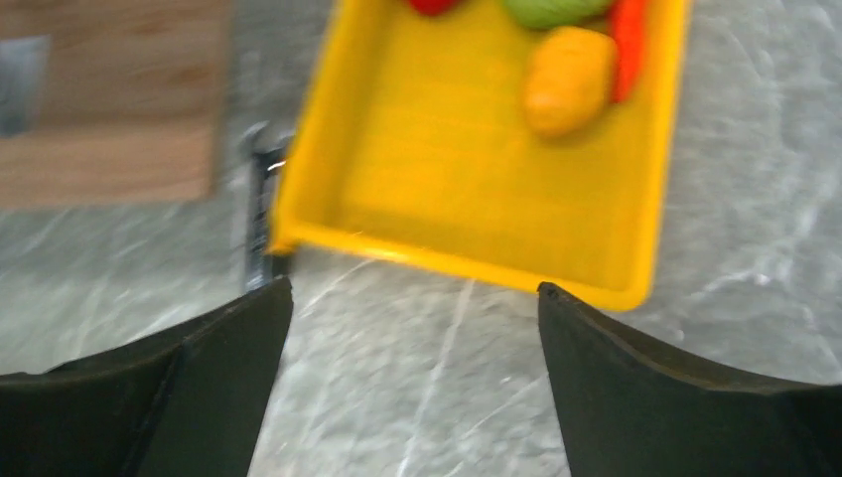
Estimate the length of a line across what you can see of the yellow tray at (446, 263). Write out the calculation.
Physical size ≈ 24.8 cm
Opposite edges: (307, 100), (667, 158)
Size in pixels = √((667 - 307)² + (158 - 100)²) = 365 px
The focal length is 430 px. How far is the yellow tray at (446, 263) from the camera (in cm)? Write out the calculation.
Distance = focal length × physical size / size in pixels = 430 × 24.8 / 365 = 29.2 cm
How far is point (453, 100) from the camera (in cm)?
36.1
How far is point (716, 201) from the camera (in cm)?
32.8
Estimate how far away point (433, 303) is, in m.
0.330
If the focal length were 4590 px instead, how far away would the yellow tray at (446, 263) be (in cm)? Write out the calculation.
Distance = focal length × physical size / size in pixels = 4590 × 24.8 / 365 = 311.9 cm
